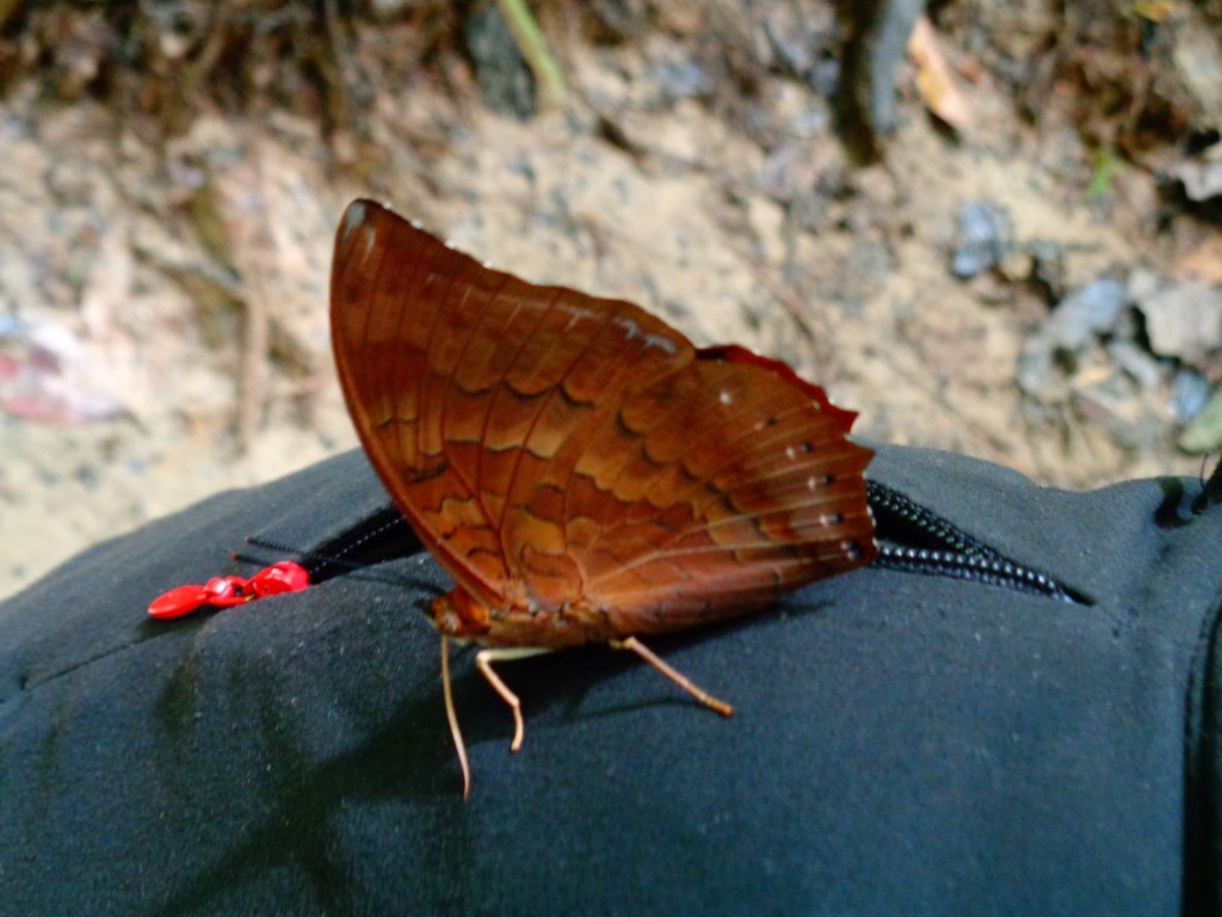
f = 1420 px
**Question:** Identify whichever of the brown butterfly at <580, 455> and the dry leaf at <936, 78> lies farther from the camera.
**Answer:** dry leaf

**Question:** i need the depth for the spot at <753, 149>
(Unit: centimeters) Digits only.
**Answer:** 40.8

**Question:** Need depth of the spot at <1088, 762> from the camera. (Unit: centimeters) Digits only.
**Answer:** 13.5

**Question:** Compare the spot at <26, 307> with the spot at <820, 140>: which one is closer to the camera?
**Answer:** spot at <26, 307>

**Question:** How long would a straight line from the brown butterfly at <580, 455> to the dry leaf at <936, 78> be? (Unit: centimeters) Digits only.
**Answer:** 29.4

